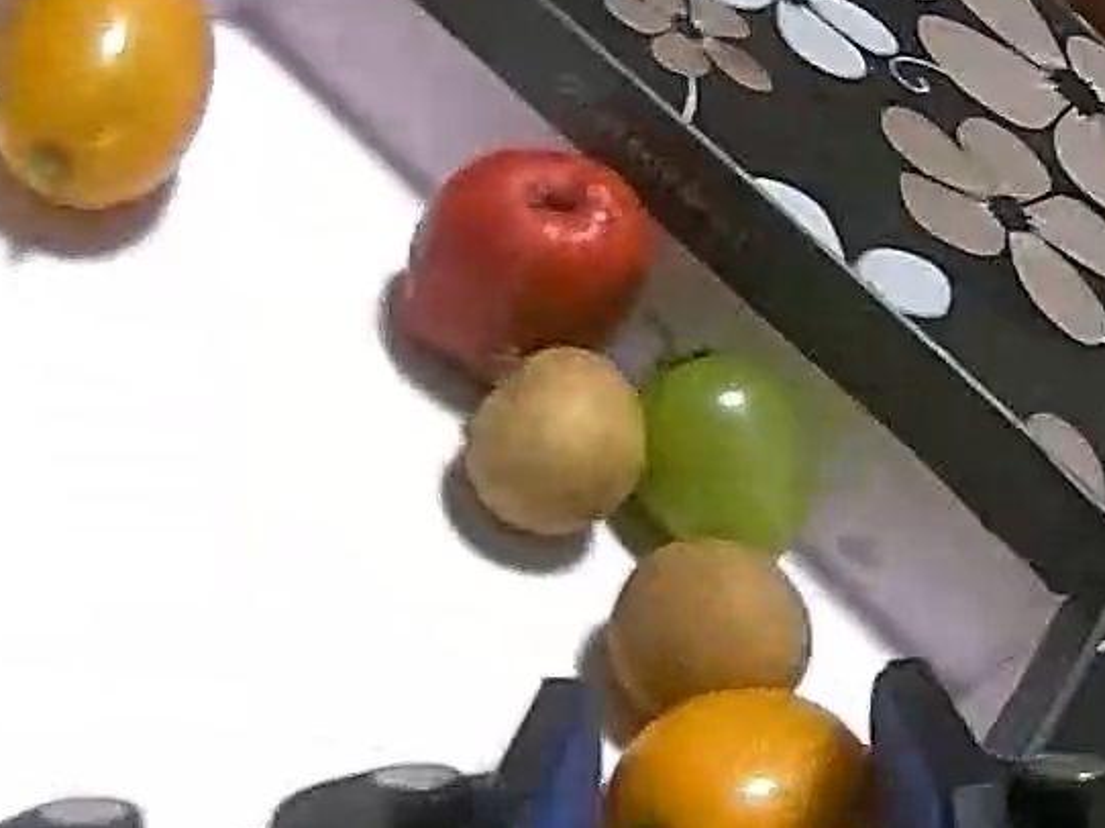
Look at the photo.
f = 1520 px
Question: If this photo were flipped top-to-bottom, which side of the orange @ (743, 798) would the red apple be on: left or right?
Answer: left

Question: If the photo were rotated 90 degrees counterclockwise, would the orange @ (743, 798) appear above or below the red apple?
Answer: above

